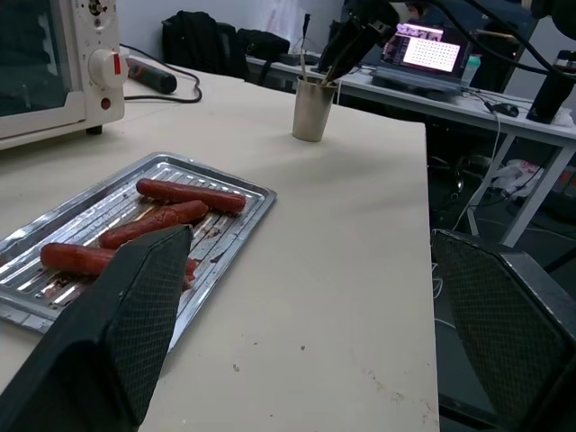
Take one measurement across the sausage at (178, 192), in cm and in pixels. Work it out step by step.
Actual size ≈ 9.4 cm
Edge pixels: (136, 185), (245, 204)
Size in pixels = √((245 - 136)² + (204 - 185)²) = 111 px
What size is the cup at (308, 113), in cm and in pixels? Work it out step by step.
Actual size ≈ 8.7 cm
Edge pixels: (302, 140), (318, 80)
Size in pixels = √((318 - 302)² + (140 - 80)²) = 62 px
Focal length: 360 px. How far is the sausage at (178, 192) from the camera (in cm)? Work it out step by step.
Distance = focal length · actual size / size in pixels = 360 · 9.4 / 111 = 30.5 cm
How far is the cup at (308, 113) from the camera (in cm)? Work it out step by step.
Distance = focal length · actual size / size in pixels = 360 · 8.7 / 62 = 50.5 cm
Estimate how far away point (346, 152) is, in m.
0.515
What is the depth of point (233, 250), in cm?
26.5
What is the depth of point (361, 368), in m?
0.205
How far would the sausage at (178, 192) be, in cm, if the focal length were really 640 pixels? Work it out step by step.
Distance = focal length · actual size / size in pixels = 640 · 9.4 / 111 = 54.2 cm
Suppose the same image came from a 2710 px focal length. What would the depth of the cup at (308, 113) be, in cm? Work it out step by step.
Distance = focal length · actual size / size in pixels = 2710 · 8.7 / 62 = 380.3 cm
